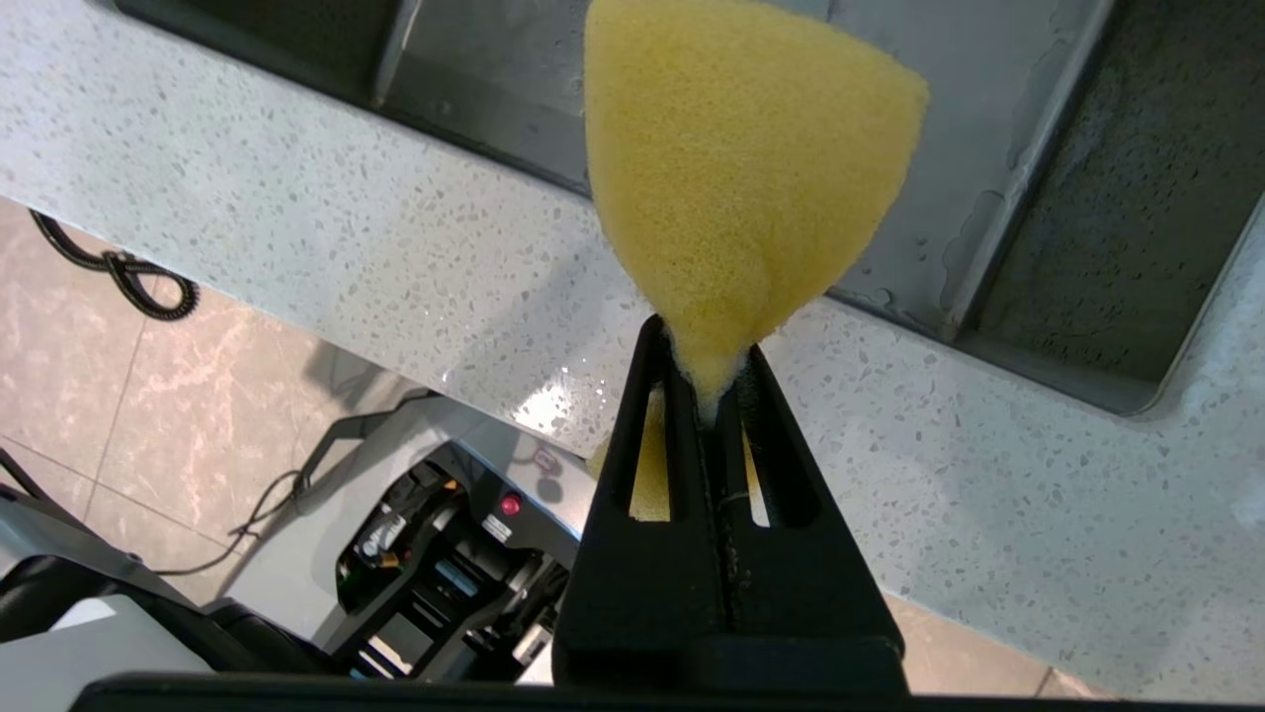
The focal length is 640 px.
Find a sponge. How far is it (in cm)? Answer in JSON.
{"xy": [753, 115], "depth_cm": 10.1}
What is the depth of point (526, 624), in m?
1.062
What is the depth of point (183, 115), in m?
0.293
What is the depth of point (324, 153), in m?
0.285
